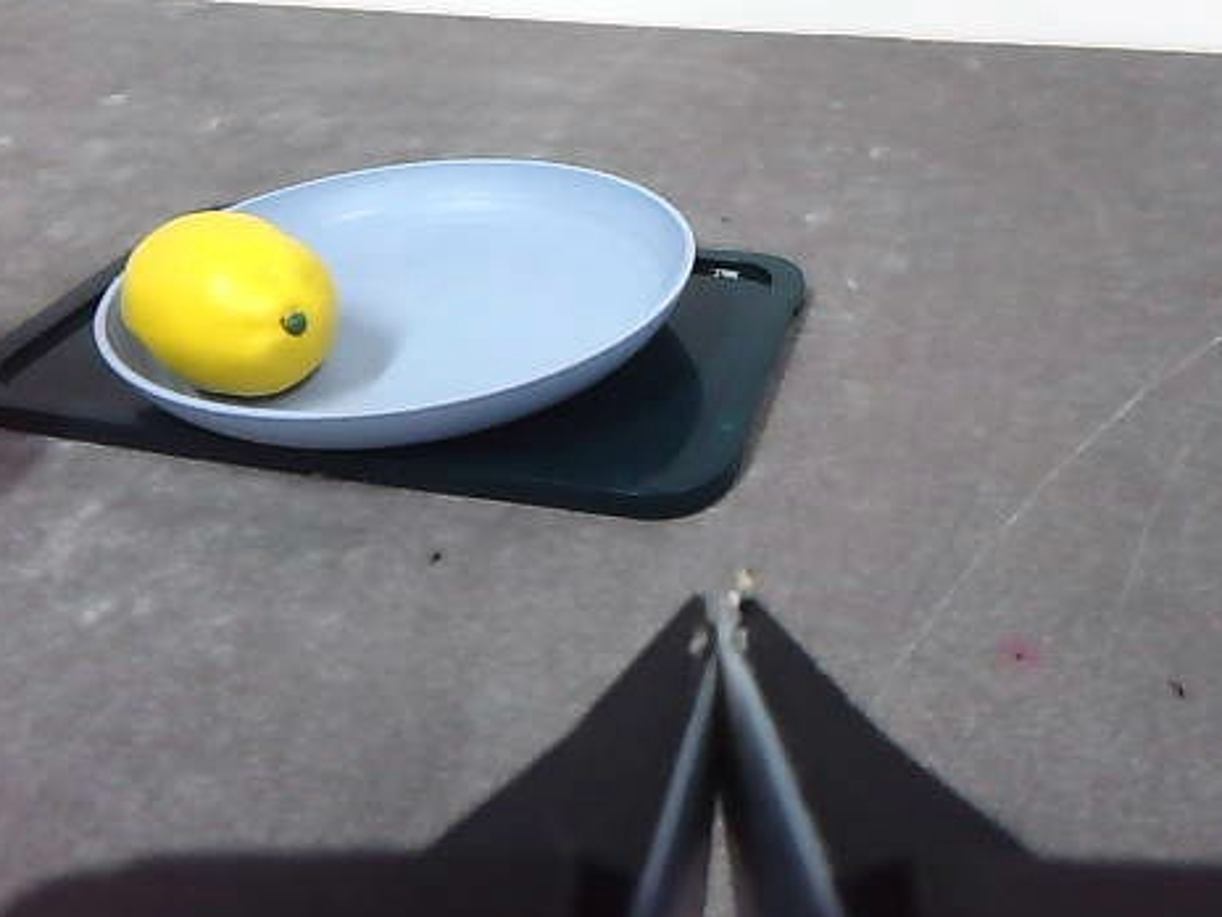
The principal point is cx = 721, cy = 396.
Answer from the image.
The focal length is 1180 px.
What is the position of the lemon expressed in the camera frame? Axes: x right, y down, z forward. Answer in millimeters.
[-146, -28, 353]
